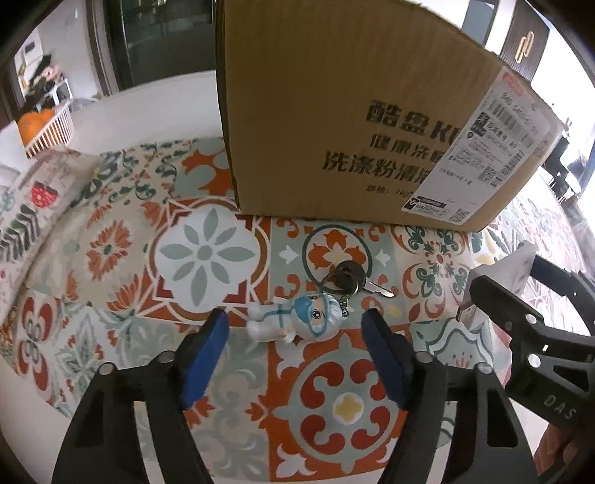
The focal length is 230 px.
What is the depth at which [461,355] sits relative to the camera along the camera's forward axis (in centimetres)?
12.7

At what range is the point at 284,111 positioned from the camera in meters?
0.092

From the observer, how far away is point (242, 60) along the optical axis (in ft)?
0.220

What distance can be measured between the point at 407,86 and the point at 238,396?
181 mm

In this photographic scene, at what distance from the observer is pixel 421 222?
0.550ft

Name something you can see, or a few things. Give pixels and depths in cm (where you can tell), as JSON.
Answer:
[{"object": "box", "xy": [353, 111], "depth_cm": 9.0}, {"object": "patterned pillow", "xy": [34, 209]}]

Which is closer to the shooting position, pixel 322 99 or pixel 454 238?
pixel 322 99

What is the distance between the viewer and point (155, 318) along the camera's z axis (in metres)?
0.125

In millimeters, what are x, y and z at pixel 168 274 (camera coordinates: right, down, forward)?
(-87, 15, 140)

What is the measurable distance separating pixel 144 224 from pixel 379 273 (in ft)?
0.611

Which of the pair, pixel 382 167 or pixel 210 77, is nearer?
pixel 382 167

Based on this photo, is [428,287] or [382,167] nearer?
[382,167]

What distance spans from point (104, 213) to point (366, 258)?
23.7 cm

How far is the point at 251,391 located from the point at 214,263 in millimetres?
85

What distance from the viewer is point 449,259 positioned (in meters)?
0.167

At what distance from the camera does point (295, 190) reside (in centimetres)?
14.0

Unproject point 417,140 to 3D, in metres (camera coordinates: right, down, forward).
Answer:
(0.067, -0.061, 0.100)

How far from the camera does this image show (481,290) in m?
0.096
